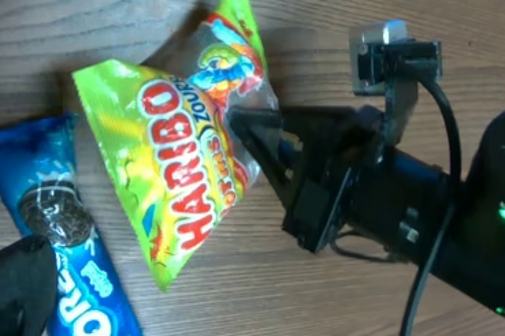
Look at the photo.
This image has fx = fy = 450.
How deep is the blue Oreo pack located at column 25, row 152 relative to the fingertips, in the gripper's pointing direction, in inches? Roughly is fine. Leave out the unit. 6
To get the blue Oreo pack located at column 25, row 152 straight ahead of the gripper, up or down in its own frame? down
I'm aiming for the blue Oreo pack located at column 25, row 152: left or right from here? left
